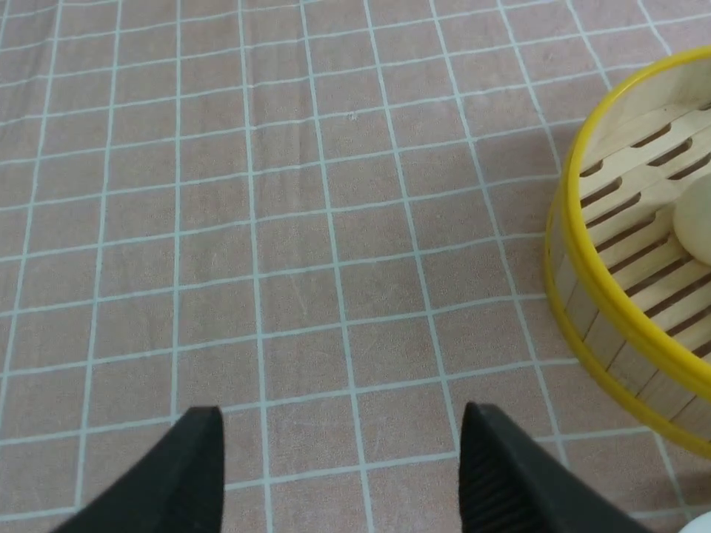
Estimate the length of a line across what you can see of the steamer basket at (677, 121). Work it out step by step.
True span ≈ 20.5 cm
Edges: (667, 58), (667, 437)
Apparent span = 437 − 58 = 379 px
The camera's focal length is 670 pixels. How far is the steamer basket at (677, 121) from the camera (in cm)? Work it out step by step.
Depth = focal length × true span / apparent span = 670 × 20.5 / 379 = 36.2 cm
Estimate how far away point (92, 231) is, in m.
0.426
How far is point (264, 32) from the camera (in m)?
0.506
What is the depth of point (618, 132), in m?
0.386
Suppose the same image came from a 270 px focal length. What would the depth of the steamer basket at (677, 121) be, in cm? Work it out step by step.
Depth = focal length × true span / apparent span = 270 × 20.5 / 379 = 14.6 cm
